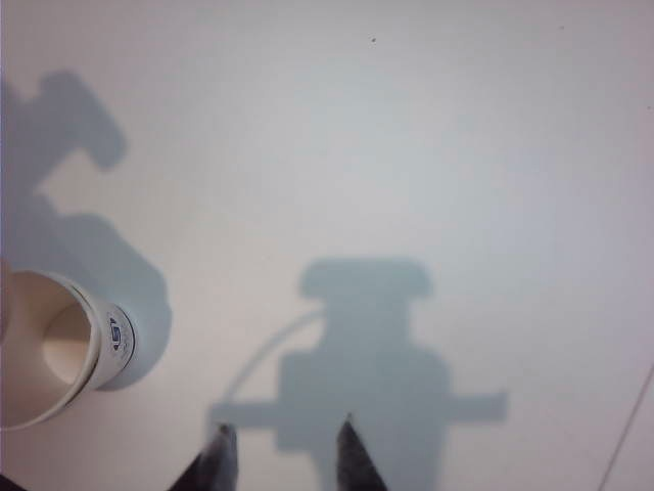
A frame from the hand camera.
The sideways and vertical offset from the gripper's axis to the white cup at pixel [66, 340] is 0.166 meters to the left and 0.128 meters down.
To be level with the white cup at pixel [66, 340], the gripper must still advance 0.159 meters.
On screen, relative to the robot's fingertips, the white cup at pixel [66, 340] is higher.
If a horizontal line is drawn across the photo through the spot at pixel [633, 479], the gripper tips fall above it.
